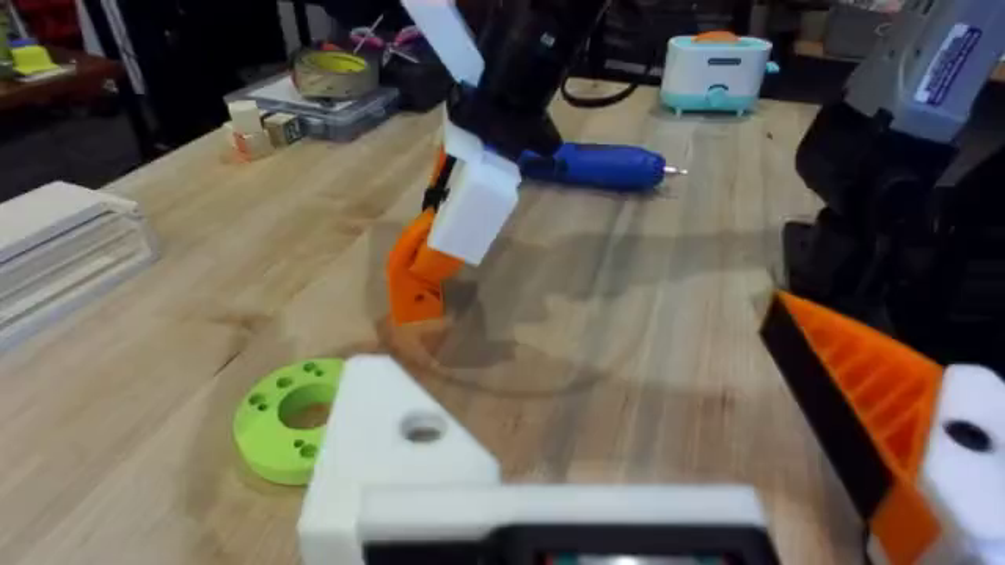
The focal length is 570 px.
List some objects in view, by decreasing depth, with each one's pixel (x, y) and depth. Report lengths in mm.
- toy toaster: [710, 71], 757 mm
- tape roll: [317, 74], 717 mm
- clear plastic case: [335, 121], 698 mm
- small white block: [258, 145], 672 mm
- small white block: [245, 115], 652 mm
- blue screwdriver: [614, 168], 595 mm
- green plastic ring: [277, 452], 323 mm
- small white block: [484, 195], 318 mm
- small white block: [438, 21], 313 mm

